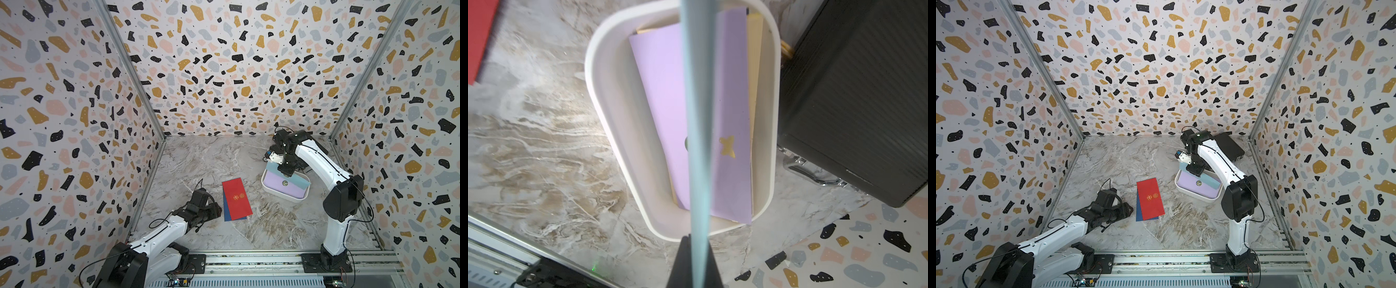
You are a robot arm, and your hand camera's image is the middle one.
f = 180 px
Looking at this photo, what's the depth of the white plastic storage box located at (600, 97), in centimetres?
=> About 15 centimetres
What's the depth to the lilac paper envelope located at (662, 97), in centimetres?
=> About 18 centimetres
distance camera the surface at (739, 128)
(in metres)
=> About 0.17 metres
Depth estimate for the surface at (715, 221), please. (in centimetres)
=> About 24 centimetres
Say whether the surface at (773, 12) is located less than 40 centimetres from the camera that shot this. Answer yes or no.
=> Yes
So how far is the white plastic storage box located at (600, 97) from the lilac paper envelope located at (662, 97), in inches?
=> About 2 inches
